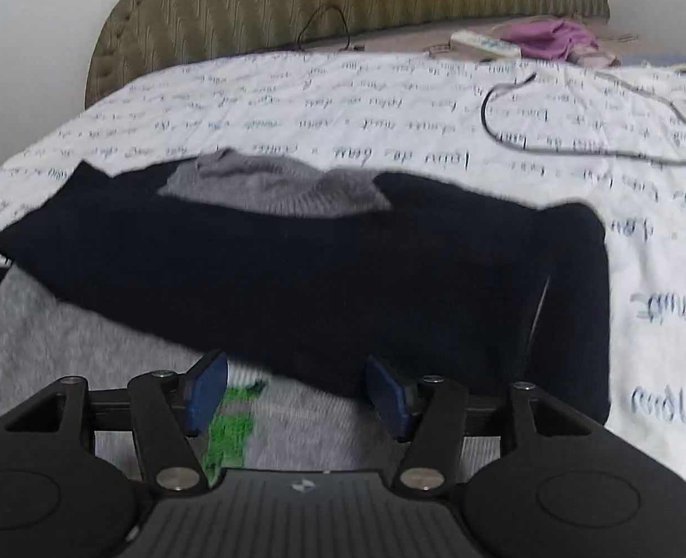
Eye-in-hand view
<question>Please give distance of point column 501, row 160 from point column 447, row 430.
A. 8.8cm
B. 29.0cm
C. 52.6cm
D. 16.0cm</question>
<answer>B.</answer>
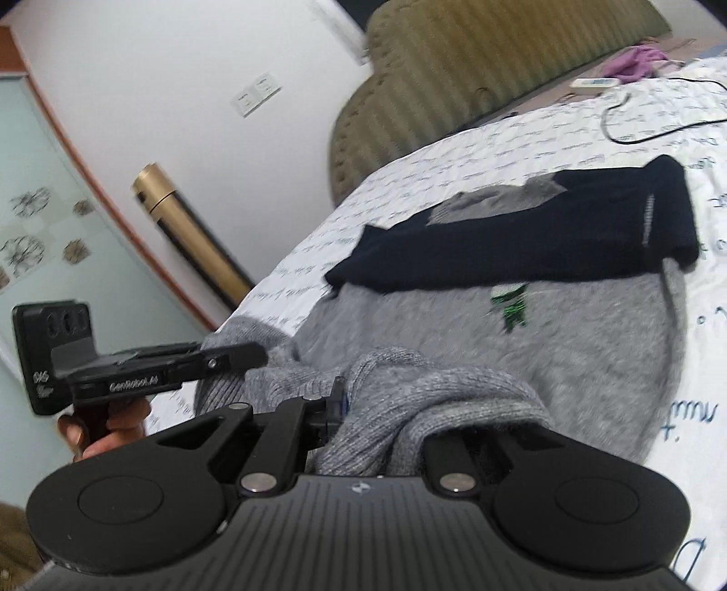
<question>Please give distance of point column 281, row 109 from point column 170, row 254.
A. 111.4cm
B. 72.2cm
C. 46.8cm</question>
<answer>B.</answer>
